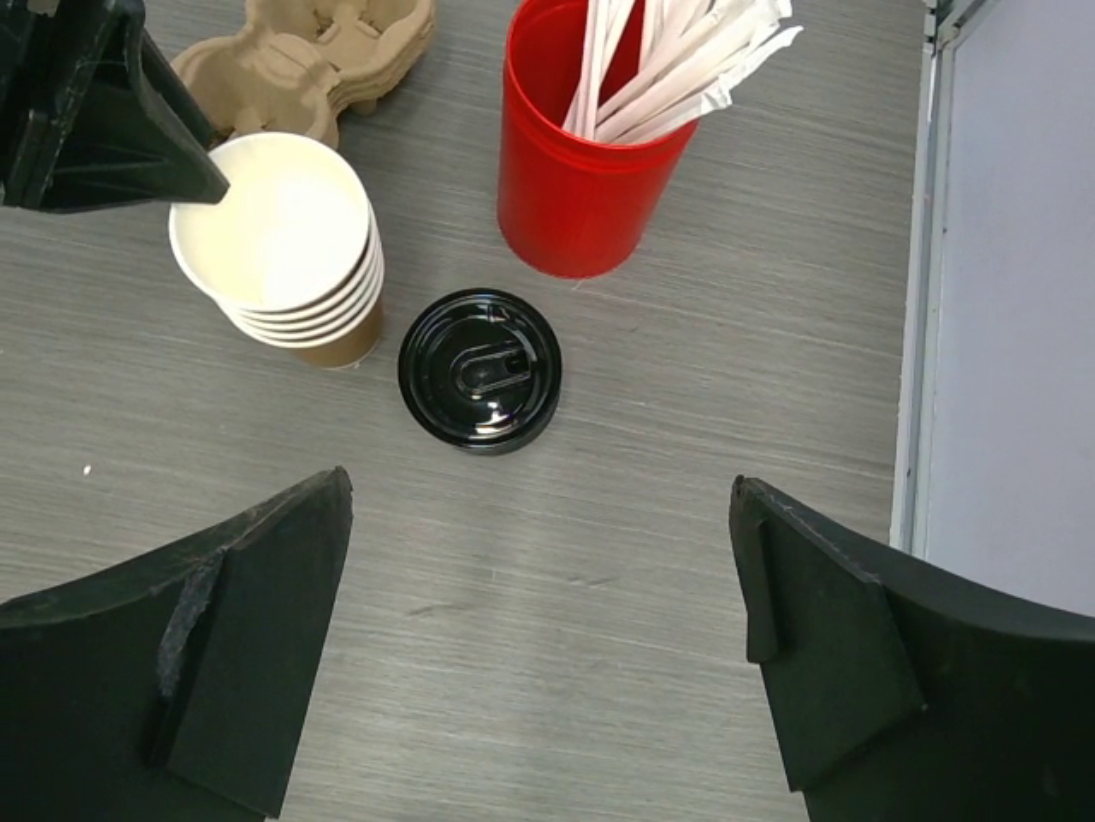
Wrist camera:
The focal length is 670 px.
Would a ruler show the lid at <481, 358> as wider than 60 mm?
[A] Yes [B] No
A
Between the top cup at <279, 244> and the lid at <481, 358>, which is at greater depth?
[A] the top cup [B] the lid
B
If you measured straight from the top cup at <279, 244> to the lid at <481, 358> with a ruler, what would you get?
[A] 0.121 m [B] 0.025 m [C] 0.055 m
A
